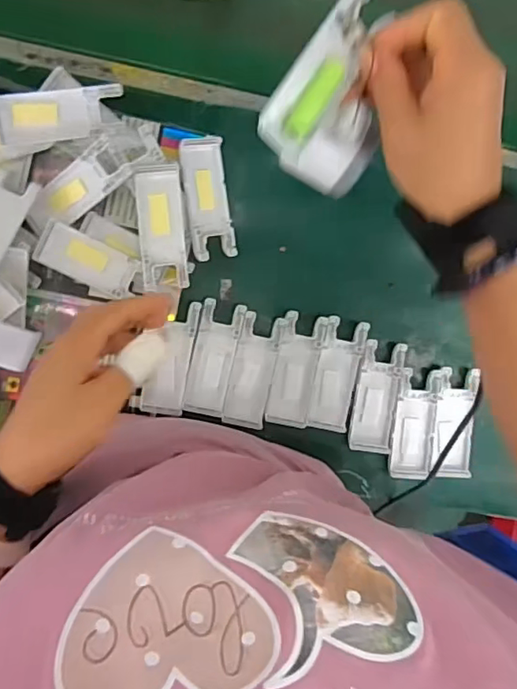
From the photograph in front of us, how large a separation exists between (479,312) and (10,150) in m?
0.372

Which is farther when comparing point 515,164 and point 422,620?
point 515,164

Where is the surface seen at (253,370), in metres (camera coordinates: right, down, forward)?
(-0.008, 0.024, 0.520)

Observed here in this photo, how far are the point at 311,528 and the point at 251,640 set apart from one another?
0.054 metres

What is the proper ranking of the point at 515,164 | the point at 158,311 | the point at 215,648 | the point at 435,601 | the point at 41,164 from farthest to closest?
the point at 515,164, the point at 41,164, the point at 158,311, the point at 435,601, the point at 215,648

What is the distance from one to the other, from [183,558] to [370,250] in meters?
0.381

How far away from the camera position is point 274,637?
0.661ft

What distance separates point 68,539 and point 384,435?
1.254 feet

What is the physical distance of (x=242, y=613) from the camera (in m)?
0.212

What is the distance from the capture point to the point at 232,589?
0.721 ft

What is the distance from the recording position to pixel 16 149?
16.83 inches

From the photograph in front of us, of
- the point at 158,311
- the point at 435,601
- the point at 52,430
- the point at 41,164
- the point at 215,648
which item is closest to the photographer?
the point at 215,648

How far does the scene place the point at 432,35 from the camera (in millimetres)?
305

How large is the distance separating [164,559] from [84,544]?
0.035 meters

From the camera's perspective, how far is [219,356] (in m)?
0.512

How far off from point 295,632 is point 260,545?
38mm

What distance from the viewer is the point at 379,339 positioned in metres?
0.543

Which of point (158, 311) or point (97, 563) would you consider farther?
point (158, 311)

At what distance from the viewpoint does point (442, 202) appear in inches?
12.68

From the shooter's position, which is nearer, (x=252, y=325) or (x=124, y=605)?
(x=124, y=605)

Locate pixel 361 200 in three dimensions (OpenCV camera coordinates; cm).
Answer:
(9.3, -13.6, 52.5)

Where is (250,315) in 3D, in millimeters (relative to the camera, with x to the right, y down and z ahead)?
(-10, -27, 506)

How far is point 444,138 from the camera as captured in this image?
310mm
